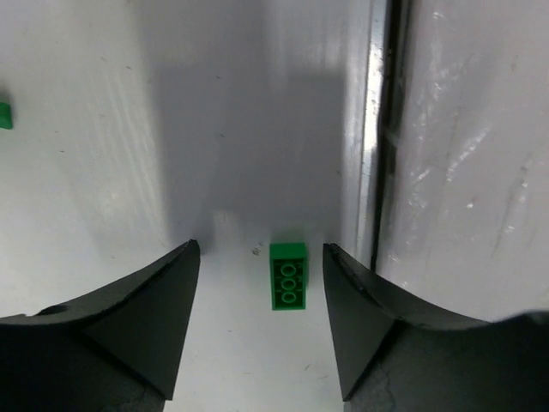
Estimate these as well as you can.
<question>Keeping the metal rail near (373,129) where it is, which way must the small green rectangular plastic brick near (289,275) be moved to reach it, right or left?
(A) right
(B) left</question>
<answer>A</answer>
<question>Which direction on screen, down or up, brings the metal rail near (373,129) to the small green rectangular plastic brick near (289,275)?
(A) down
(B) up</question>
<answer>A</answer>
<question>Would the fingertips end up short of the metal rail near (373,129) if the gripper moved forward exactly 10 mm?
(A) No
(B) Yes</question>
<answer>B</answer>
